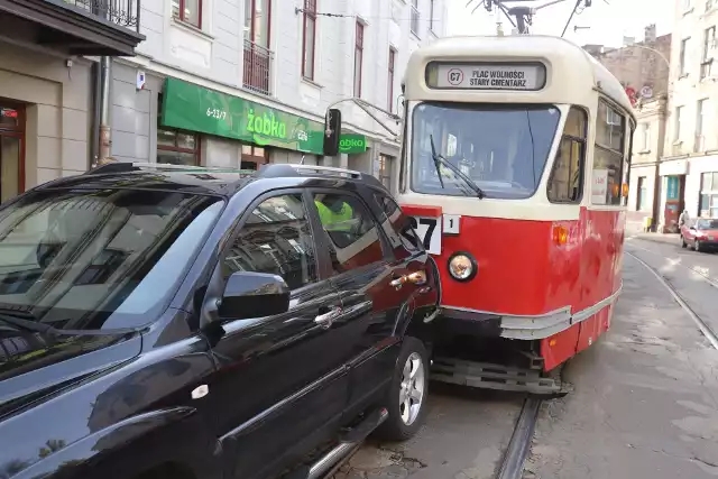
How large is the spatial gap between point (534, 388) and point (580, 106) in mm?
2392

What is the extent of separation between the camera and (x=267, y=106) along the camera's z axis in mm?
15398

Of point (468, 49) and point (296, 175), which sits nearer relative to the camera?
point (296, 175)

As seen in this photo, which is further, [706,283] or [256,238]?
[706,283]

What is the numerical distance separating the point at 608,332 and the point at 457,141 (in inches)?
173

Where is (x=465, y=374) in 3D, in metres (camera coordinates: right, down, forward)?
(0.90, 1.14, 5.43)

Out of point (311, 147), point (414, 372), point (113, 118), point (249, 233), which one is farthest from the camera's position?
point (311, 147)

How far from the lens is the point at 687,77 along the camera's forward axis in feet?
126

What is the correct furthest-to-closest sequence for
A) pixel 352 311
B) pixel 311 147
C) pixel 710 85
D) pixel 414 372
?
pixel 710 85 > pixel 311 147 > pixel 414 372 > pixel 352 311

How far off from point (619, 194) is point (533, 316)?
269cm

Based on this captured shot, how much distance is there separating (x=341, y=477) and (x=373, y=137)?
1969 cm

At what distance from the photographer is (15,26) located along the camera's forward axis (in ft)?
28.4

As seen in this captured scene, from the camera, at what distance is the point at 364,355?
3830 millimetres

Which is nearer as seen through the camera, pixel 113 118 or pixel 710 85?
pixel 113 118

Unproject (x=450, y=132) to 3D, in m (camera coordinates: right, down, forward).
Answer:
(0.81, -0.95, 5.70)

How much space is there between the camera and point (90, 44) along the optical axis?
9391 mm

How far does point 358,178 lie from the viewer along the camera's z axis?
14.5 feet

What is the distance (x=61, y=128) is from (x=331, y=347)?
835cm

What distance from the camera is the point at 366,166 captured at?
23.5 meters

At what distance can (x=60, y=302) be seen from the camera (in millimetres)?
2602

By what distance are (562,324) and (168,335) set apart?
391cm

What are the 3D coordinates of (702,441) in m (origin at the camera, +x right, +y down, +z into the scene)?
(2.56, 1.50, 4.77)

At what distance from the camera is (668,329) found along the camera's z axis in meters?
9.06
